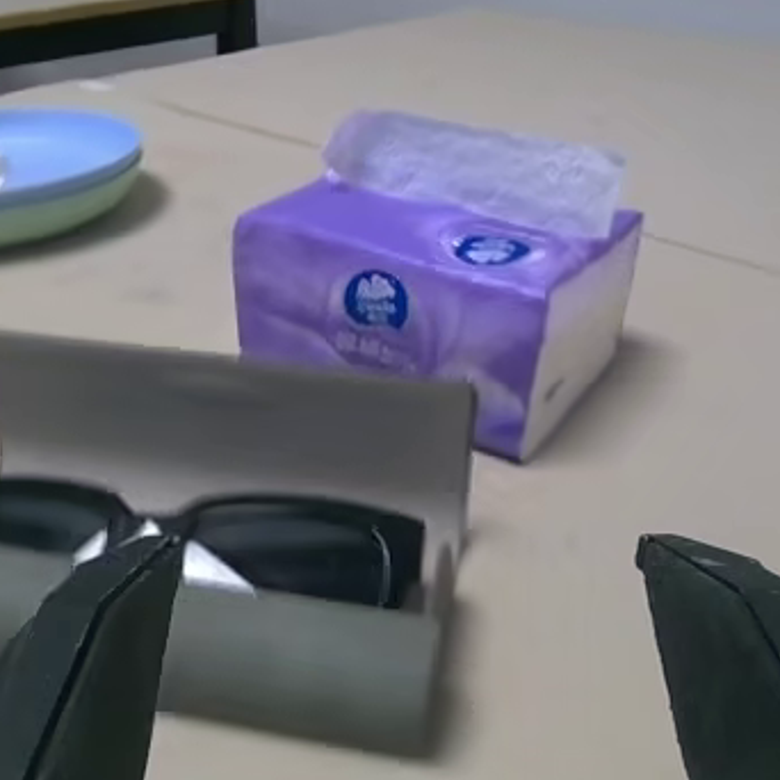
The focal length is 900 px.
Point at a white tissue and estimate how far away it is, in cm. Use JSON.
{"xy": [550, 185], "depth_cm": 29.8}
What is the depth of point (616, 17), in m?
1.15
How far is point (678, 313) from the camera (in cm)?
40.0
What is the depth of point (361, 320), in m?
0.31
